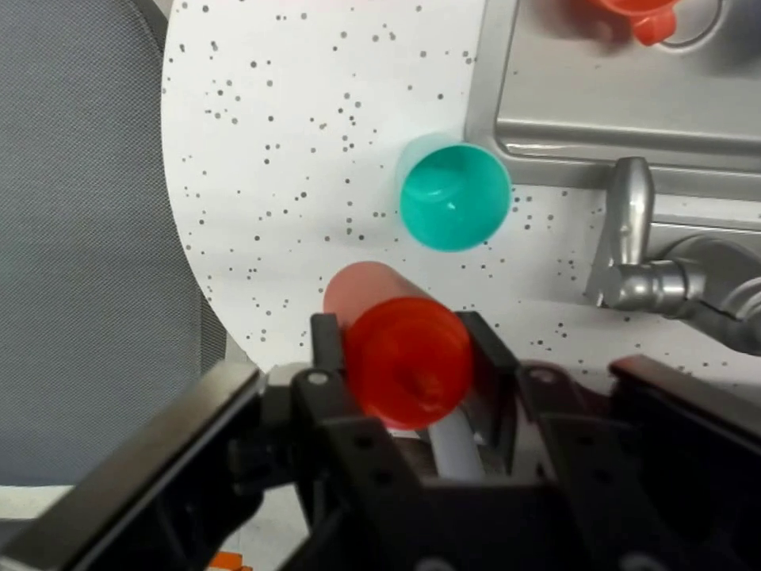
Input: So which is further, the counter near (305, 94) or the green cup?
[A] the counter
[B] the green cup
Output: A
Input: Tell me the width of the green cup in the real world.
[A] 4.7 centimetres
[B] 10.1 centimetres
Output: A
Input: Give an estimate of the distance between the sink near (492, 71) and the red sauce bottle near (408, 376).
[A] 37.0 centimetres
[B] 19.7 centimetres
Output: B
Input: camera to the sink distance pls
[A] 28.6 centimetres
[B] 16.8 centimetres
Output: A
